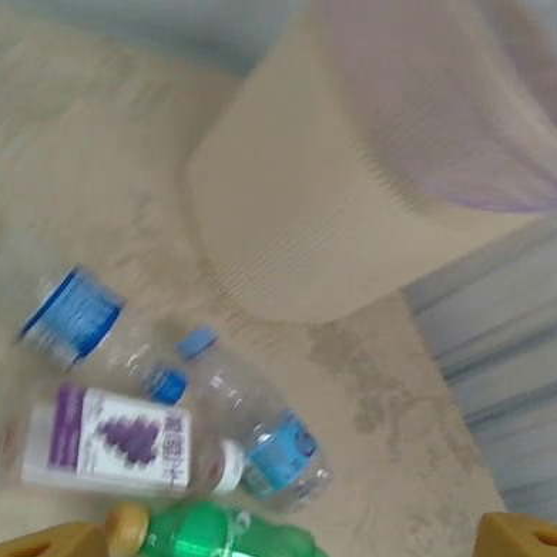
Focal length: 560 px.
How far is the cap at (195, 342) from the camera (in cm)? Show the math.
True size: about 3.2 cm
Endpoints: (180, 355), (213, 329)
Size in pixels = sqrt((213 - 180)^2 + (355 - 329)^2) = 42 px
Depth = focal length * true size / size in pixels = 560 * 3.2 / 42 = 42.7 cm
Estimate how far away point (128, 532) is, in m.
0.324
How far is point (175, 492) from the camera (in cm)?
36.2
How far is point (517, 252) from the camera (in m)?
0.726
